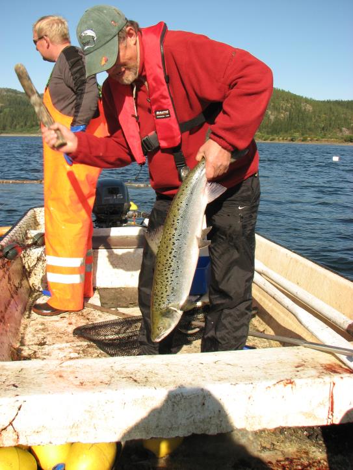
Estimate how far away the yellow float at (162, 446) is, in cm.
269.7
